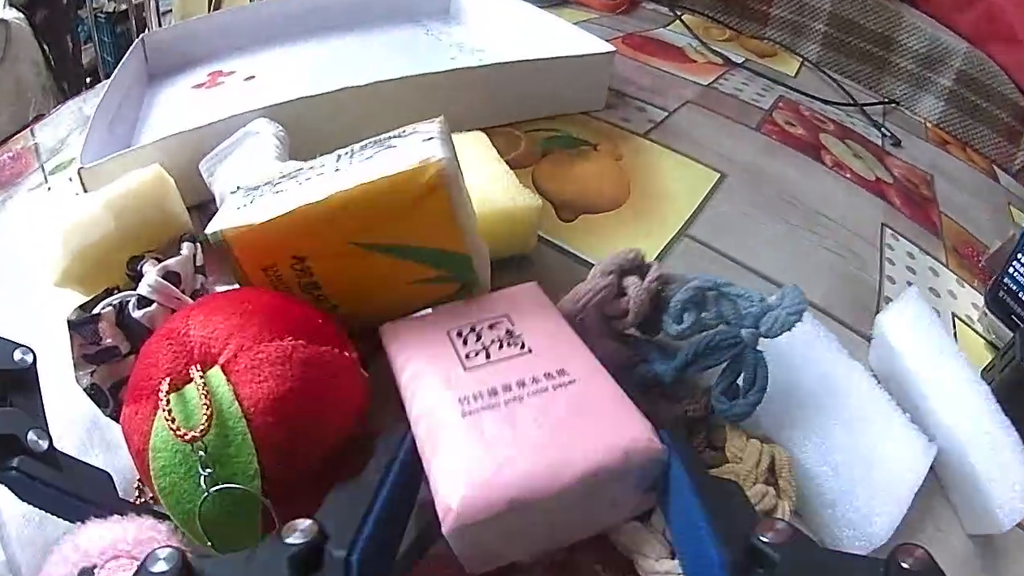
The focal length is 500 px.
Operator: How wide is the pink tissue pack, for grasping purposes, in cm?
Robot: 4.6 centimetres
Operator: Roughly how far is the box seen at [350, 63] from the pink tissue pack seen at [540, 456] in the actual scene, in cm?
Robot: 32.8 centimetres
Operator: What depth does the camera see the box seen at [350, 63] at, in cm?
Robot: 31.6 centimetres
